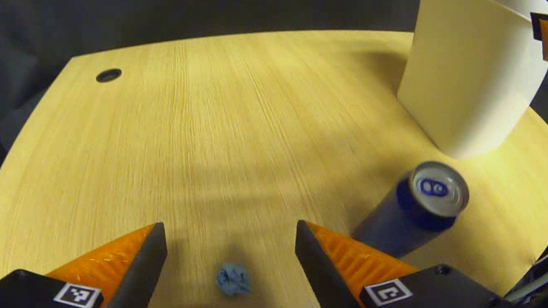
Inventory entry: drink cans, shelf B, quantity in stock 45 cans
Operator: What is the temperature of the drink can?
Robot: Can't tell from the photo
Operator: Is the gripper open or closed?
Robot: The gripper is open, with its two fingers spread apart.
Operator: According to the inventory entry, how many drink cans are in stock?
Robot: The entry lists 45 cans in stock.
Operator: Could you estimate how far the small blue crumpled paper at pixel [233, 281] is from the camera, in centimeters? No need to be exact. Tell me briefly.
Robot: Roughly 19 centimetres from the viewpoint.
Operator: Give me the depth of the wooden table at pixel [210, 144]. Answer in centimeters. No need to be exact. Tell me briefly.
Robot: Its depth is about 30 centimetres.
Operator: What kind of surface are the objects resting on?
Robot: They are resting on a light-coloured wooden tabletop.
